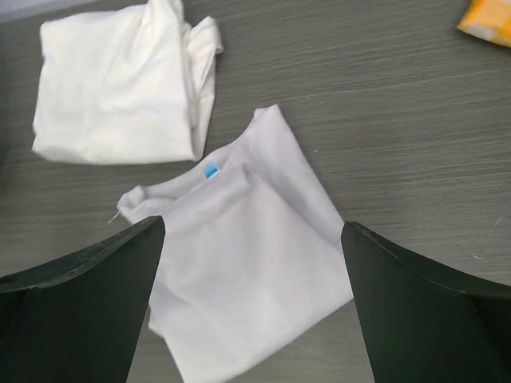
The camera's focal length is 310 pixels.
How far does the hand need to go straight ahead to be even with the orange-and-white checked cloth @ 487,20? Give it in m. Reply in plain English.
Along where the gripper points, the separation between its tips and the orange-and-white checked cloth is 0.233 m.

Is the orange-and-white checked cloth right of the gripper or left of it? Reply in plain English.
To bring the tool in line with the orange-and-white checked cloth, nudge it right.

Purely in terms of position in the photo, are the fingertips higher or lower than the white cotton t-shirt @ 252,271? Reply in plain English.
The fingertips are higher in the photo.

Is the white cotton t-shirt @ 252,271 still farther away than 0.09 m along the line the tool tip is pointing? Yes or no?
No

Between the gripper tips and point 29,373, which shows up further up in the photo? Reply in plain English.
In the photo, the gripper tips appear further up.

